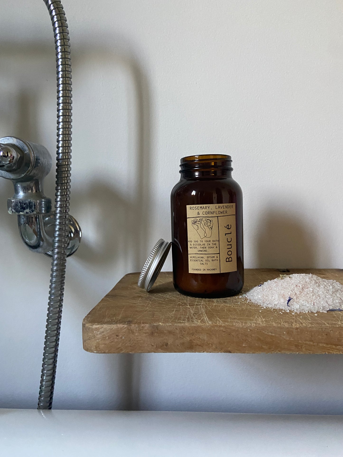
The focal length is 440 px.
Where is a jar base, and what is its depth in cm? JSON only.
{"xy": [208, 295], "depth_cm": 44.3}
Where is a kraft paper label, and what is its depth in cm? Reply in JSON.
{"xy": [211, 238], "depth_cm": 43.0}
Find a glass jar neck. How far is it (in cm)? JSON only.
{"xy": [205, 167], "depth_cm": 44.4}
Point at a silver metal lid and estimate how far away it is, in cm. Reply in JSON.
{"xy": [153, 264], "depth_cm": 45.9}
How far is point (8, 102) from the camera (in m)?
0.571
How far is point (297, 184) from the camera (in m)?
0.558
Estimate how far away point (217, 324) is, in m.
0.374
